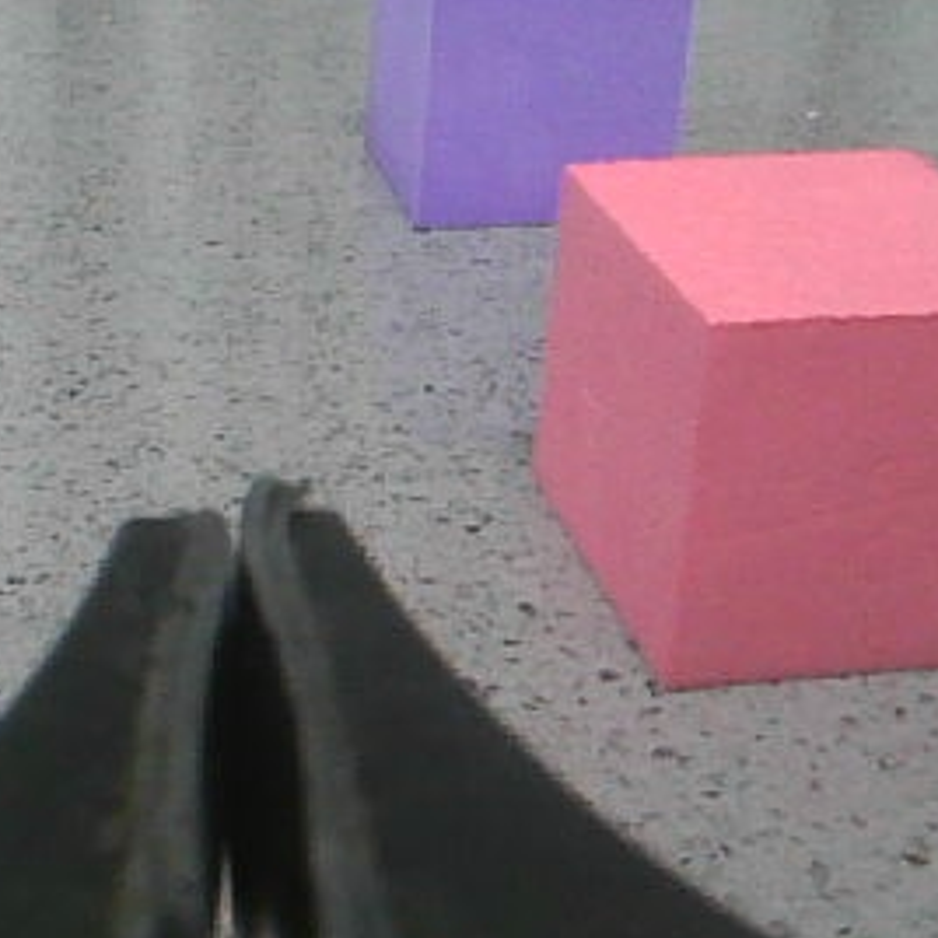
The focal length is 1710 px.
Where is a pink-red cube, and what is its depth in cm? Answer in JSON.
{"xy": [817, 411], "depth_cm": 23.1}
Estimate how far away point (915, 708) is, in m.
0.243
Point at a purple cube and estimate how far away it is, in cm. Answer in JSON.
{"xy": [526, 68], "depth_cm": 38.6}
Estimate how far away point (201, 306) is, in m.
0.360
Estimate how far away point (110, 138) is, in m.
0.455
